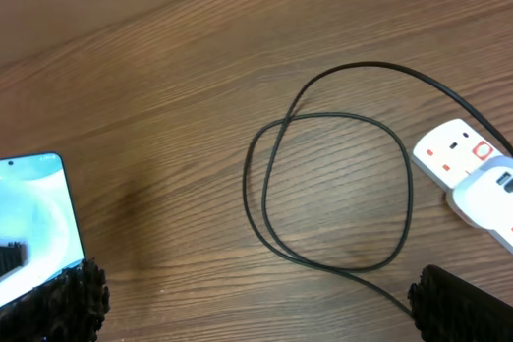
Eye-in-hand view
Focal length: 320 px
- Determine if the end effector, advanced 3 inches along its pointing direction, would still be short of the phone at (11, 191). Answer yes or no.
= yes
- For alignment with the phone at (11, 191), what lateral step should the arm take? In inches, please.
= 8.2 left
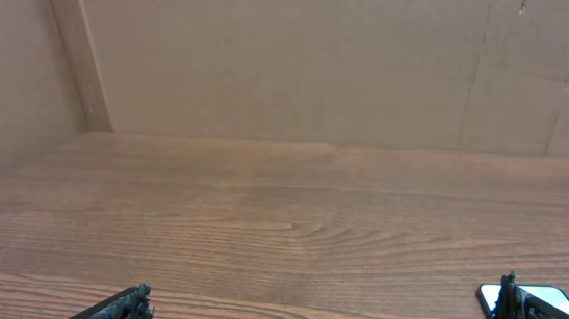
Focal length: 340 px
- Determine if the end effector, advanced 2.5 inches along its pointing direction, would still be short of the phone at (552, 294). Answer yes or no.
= yes
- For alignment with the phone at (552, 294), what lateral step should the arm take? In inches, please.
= 8.5 right
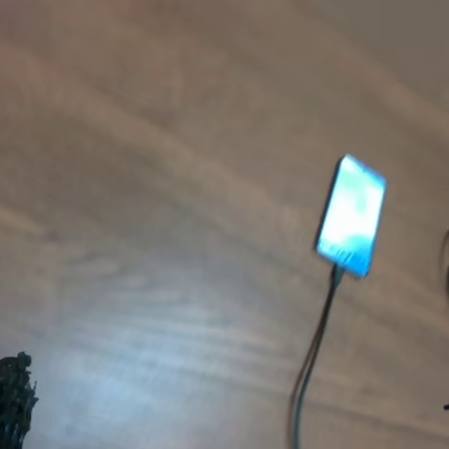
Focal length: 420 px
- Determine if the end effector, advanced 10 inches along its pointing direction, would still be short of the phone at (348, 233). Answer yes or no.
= yes
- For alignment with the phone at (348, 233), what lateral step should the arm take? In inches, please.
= 5.6 right
